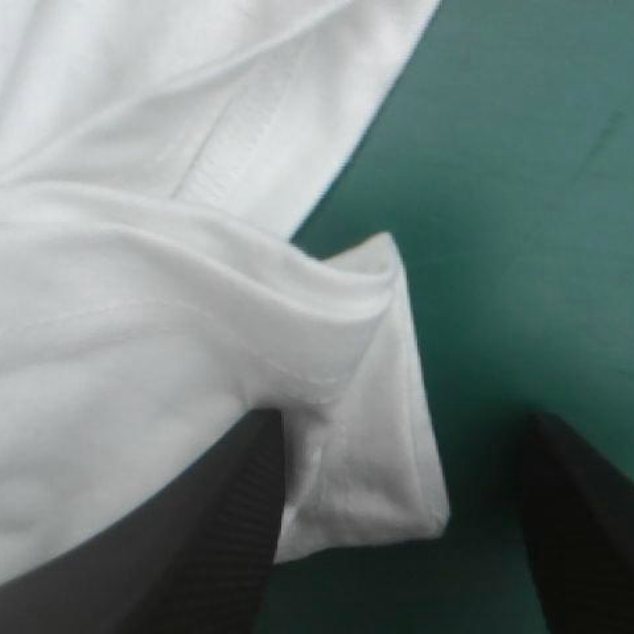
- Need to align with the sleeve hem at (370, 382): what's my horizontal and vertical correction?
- 0.6 centimetres to the left and 1.3 centimetres up, then it's aligned.
